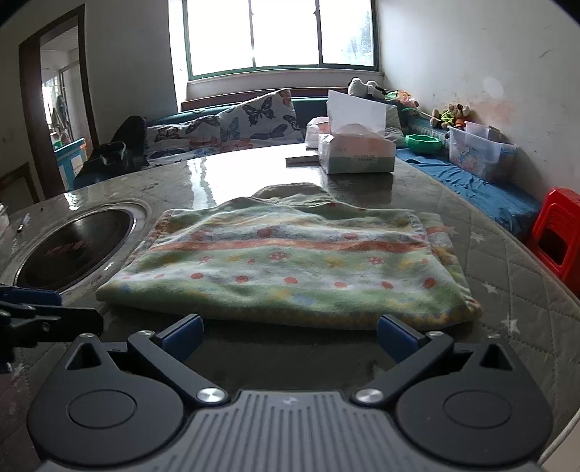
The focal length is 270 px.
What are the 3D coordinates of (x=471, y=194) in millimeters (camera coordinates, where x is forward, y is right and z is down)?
(1070, 879, -276)

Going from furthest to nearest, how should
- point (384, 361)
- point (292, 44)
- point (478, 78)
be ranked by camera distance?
point (292, 44), point (478, 78), point (384, 361)

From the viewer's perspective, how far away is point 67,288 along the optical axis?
22.9cm

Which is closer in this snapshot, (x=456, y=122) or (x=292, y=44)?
(x=456, y=122)

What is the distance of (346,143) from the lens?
0.406m

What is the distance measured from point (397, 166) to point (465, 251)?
272 millimetres

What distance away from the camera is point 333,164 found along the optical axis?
0.417m

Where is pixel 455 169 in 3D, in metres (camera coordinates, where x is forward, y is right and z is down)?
(1.361, 1.003, -0.500)

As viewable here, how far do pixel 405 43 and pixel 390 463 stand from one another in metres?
2.921

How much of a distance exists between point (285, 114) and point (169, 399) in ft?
6.594

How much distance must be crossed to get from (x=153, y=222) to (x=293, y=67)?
2.772 meters

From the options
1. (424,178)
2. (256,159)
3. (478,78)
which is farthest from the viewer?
(478,78)

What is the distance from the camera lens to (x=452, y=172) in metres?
1.316

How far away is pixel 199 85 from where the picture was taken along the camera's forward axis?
2197 mm

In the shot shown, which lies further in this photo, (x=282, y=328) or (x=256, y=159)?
(x=256, y=159)

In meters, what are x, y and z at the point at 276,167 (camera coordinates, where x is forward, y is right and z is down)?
(0.484, -0.024, -0.156)

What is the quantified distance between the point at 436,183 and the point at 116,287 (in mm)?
464

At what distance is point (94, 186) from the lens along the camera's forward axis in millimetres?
555

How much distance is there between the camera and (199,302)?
0.180m

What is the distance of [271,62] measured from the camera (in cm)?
231.3

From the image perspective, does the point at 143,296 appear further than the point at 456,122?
No

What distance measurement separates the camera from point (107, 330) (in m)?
0.181

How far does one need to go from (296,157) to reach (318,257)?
0.333 metres
